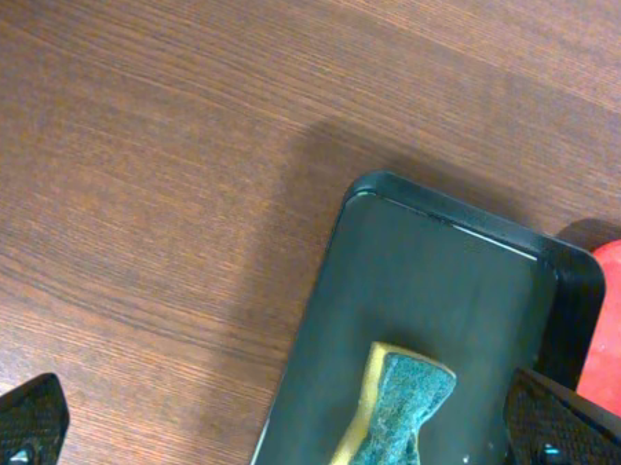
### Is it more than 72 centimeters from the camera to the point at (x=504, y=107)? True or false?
false

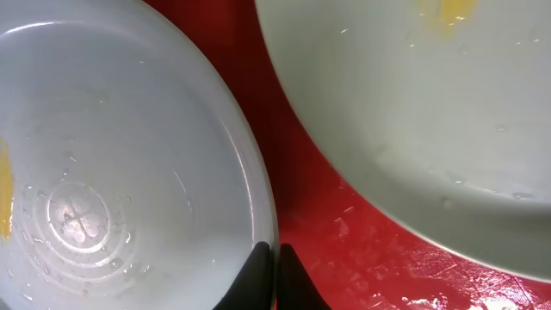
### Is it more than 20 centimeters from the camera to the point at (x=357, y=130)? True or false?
false

